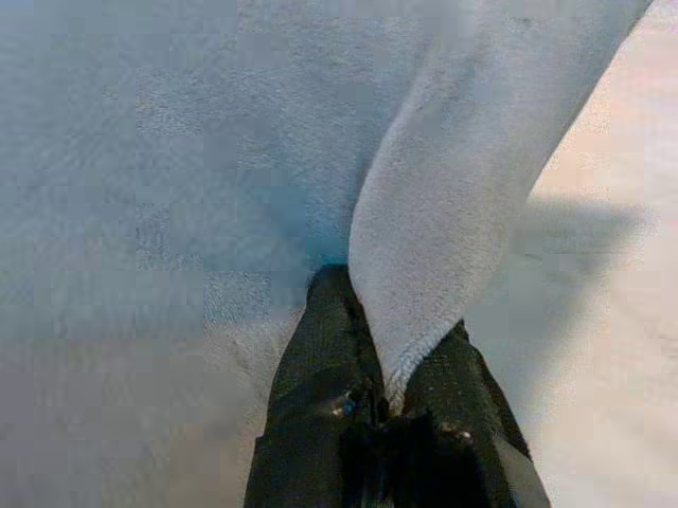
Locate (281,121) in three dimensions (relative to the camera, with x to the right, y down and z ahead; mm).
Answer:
(-11, -26, 85)

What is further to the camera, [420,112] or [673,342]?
[673,342]

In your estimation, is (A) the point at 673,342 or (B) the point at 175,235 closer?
(B) the point at 175,235

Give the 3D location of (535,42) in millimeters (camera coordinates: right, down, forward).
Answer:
(46, -49, 99)

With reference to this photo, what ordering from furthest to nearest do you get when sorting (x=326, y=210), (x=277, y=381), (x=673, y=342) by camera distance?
(x=673, y=342) → (x=326, y=210) → (x=277, y=381)

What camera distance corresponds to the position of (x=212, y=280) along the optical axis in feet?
0.286

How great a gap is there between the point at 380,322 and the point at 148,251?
4.6 centimetres

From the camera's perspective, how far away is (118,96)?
0.258 ft

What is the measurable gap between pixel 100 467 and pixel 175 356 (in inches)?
0.86

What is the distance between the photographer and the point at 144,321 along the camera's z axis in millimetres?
80

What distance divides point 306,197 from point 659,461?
0.764ft

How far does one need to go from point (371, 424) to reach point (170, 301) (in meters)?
0.046

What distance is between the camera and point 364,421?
0.197 ft

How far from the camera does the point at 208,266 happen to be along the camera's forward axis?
87 mm

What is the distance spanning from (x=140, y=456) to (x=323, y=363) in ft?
0.130

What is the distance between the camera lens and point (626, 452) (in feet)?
0.709

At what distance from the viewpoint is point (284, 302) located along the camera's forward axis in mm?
91

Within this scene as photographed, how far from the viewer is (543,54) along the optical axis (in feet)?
0.330

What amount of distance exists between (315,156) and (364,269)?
2.7cm

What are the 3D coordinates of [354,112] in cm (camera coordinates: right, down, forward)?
(0.3, -2.8, 8.7)

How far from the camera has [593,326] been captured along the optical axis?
268 mm

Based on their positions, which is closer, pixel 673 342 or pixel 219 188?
pixel 219 188

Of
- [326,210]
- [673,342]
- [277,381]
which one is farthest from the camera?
[673,342]
